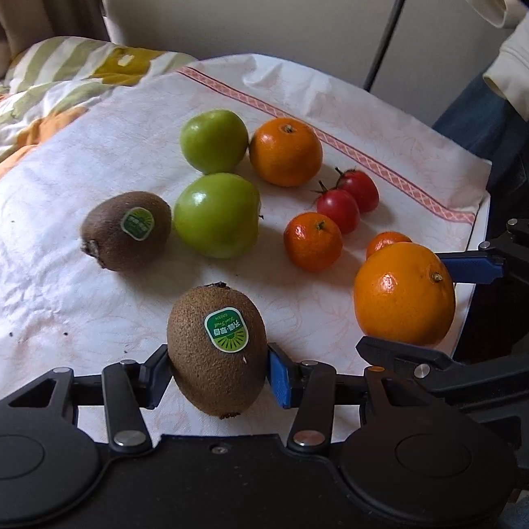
What length does the brown kiwi at <223, 383> have, in cm? Number only. 6.4
How much is the width of the brown kiwi at <223, 383>, in cm? Number only. 4.5
open gripper how much for the green sticker at <225, 326>, in cm? Number only. 1.7
